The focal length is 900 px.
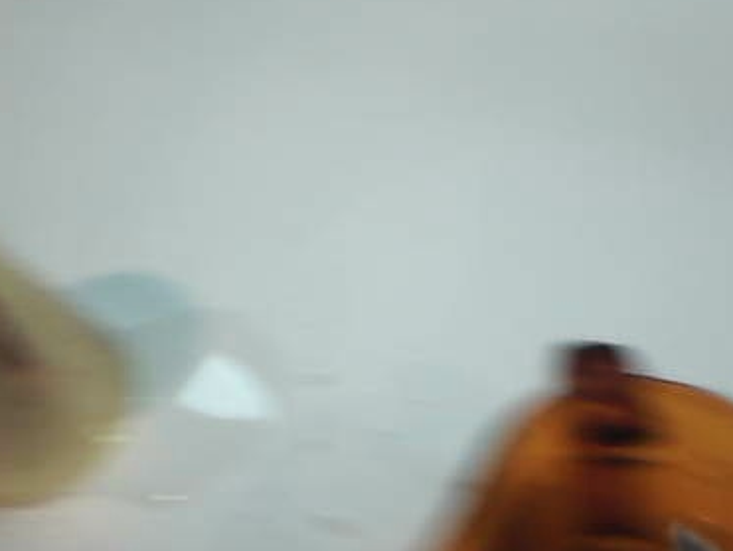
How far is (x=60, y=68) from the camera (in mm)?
307

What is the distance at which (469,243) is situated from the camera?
0.246 meters

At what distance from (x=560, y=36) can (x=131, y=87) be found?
0.480ft

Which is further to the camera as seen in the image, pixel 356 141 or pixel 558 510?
pixel 356 141

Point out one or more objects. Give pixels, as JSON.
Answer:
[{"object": "cup", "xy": [690, 526]}]

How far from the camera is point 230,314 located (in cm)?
23.5

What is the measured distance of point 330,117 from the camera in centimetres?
28.3

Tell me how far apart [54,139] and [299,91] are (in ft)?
0.255

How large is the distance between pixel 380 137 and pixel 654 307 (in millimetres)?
98

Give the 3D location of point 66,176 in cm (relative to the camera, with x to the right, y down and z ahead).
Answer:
(-9.0, -3.0, 27.3)

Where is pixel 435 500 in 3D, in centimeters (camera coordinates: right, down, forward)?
(1.5, 4.9, 20.0)

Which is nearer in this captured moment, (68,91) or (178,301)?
(178,301)

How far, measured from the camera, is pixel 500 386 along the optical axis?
21.7 cm

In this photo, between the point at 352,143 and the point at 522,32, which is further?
the point at 522,32

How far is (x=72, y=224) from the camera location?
0.260 meters

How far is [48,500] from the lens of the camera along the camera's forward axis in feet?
0.676

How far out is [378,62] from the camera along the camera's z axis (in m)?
0.300

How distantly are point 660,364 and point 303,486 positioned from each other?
0.090 metres
